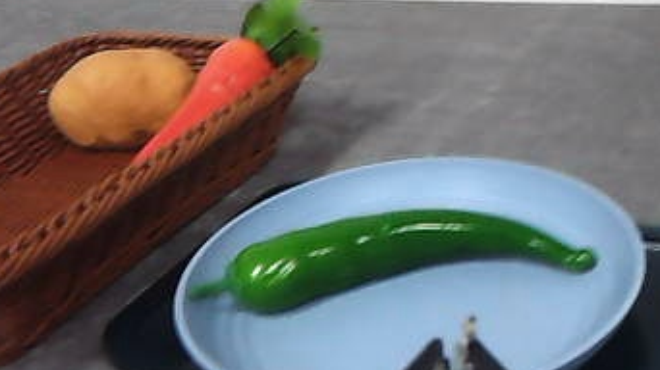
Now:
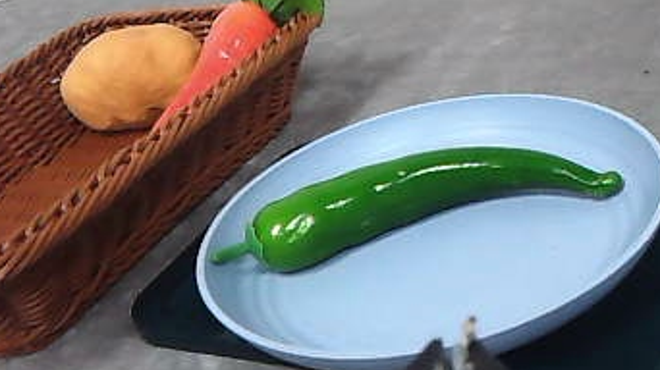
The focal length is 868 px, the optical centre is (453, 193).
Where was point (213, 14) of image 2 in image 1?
[210, 45]
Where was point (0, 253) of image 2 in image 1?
out of view
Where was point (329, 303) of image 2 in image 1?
[301, 349]
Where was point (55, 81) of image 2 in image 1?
[42, 93]
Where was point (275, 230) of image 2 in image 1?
[255, 271]
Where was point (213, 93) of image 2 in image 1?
[205, 127]
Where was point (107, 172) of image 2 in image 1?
[94, 197]
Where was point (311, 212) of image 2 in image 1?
[293, 258]
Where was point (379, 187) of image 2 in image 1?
[361, 239]
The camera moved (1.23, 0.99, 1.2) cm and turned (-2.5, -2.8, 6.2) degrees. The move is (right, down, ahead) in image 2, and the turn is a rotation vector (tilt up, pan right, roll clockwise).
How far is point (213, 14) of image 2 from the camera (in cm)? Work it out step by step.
In image 1: (210, 45)
Lens distortion: small
Without the rotation = (210, 45) rotated by (2.5, 2.8, -6.2) degrees = (237, 33)
Disparity in x = 237 - 213 = 24 px
Pixels from centre = 237 - 453 = -216 px
Depth = (focal length * move right - pixels from centre * move ahead) / disparity = (868 * 1.23 - (-216) * 1.2) / 24 = (1067.64 - (-259.2)) / 24 = 1326.84 / 24 = 55.3 cm
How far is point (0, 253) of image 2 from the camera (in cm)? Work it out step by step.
In image 1: out of view, so can't triangulate
Depth ~ 33.6 cm
